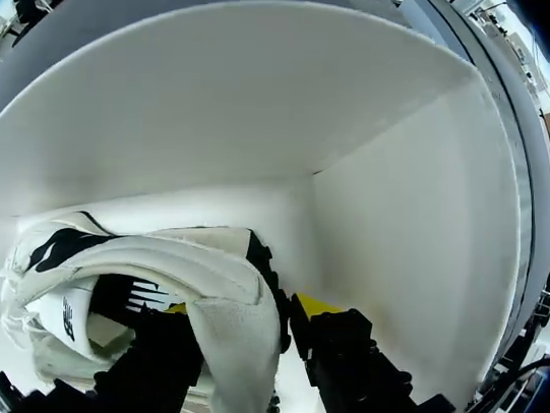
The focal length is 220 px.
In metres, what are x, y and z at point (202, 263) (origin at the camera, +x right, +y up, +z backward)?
(-0.031, -0.025, -0.086)

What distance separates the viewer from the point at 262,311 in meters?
0.076

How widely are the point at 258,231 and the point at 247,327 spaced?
92 mm

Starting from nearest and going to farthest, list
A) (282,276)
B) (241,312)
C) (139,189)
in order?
1. (241,312)
2. (139,189)
3. (282,276)

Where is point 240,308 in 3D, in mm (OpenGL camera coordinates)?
(-12, -38, -73)

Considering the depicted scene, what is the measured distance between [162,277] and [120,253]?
25 mm

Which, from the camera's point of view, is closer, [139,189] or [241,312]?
[241,312]

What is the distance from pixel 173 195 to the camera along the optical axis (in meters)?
0.152

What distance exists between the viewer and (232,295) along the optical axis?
7.7cm

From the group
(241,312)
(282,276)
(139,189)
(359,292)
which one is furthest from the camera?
(282,276)

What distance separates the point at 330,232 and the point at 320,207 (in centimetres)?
2.3

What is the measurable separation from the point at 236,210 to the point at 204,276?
0.268ft

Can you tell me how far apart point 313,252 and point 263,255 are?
0.041 meters

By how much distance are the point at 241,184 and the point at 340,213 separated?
7.4cm

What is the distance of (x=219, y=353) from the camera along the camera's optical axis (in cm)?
5.8

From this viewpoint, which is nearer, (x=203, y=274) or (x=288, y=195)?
(x=203, y=274)

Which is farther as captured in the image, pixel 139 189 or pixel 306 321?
pixel 139 189

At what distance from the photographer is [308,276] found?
160 mm

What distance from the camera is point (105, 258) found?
0.235ft

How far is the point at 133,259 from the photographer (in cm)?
7.5

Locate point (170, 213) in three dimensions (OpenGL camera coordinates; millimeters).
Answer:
(-80, -5, -152)

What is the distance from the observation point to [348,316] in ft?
0.261

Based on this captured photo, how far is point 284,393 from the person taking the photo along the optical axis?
0.150 metres
